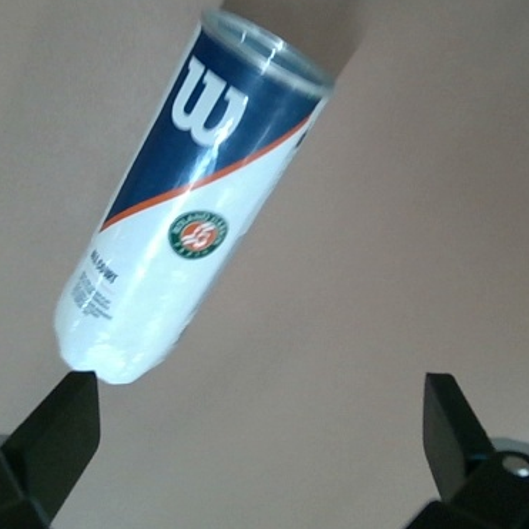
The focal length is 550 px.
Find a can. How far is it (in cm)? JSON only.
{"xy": [243, 103], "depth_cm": 24.5}
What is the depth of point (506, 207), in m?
0.349
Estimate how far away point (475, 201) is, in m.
0.347
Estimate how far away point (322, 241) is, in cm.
35.8
